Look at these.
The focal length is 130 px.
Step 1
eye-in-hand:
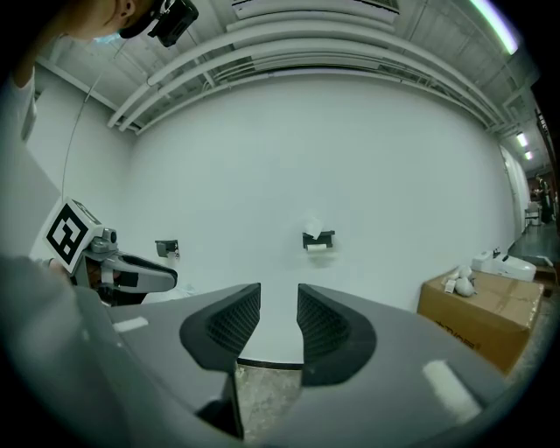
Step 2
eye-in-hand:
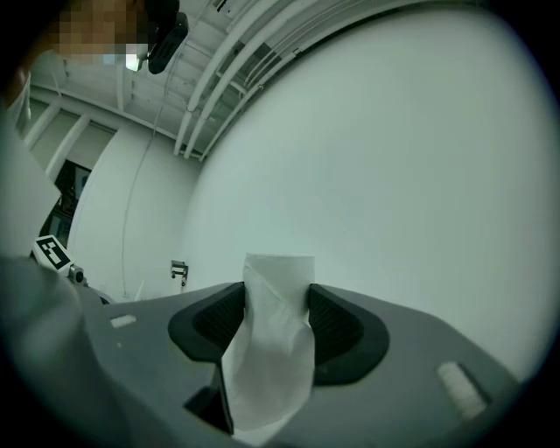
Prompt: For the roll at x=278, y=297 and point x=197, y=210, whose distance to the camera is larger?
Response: point x=197, y=210

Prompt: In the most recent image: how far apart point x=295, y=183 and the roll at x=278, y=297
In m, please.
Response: 0.222

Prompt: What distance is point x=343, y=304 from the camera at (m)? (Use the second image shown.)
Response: 0.058

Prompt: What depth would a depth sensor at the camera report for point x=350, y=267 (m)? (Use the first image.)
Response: 0.710

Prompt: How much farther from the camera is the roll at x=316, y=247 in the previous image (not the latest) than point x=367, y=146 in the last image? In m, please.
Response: 0.492

